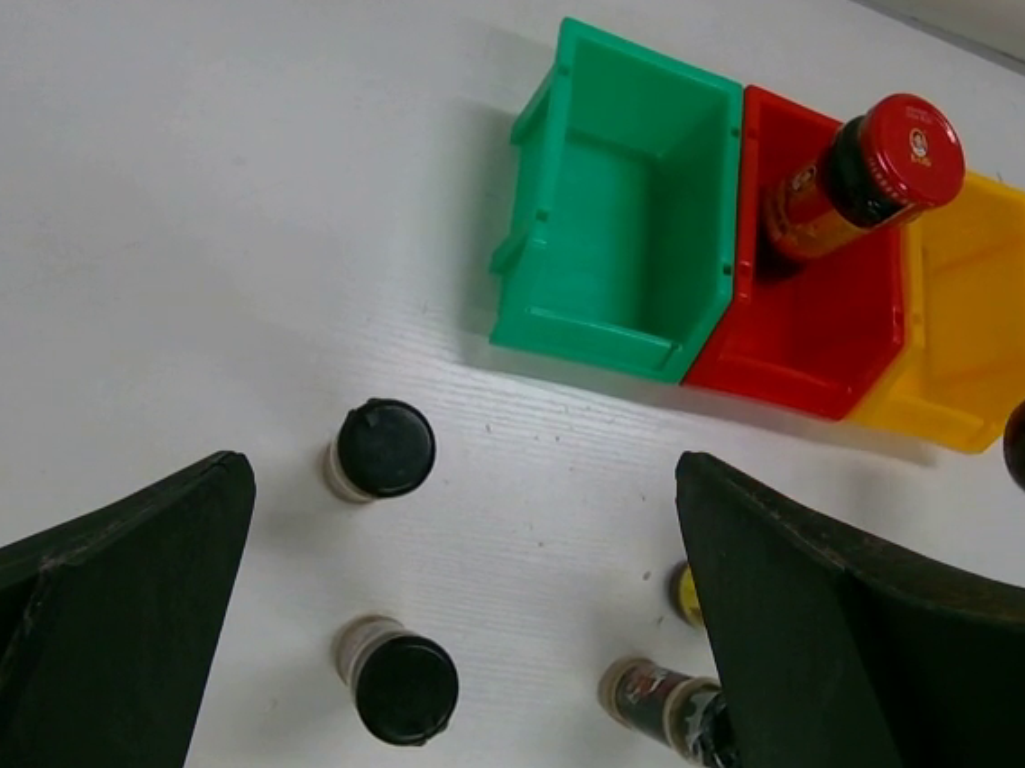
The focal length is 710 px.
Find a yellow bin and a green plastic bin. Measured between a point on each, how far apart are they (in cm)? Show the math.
Yellow bin: pixel (973, 359), depth ≈ 49.1 cm
Green plastic bin: pixel (616, 256), depth ≈ 45.7 cm
Difference across the image ≈ 26.6 cm
Depth difference = 49.1 − 45.7 = 3.4 cm
Straight-line distance = √(difference across the image² + depth difference²) = √(26.6² + 3.4²) = 26.8 cm
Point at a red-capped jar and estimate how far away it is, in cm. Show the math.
Position in the image: (892, 166)
Edges: (836, 133), (880, 226)
Apparent span = √((880 − 836)² + (226 − 133)²) = 103 px
Real span ≈ 5.7 cm
Distance from the camera = focal length × real span / apparent span = 710 × 5.7 / 103 = 39.3 cm
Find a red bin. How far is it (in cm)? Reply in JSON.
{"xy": [803, 341], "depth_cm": 48.2}
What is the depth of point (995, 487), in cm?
52.1
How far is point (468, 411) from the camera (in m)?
0.410
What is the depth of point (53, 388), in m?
0.347
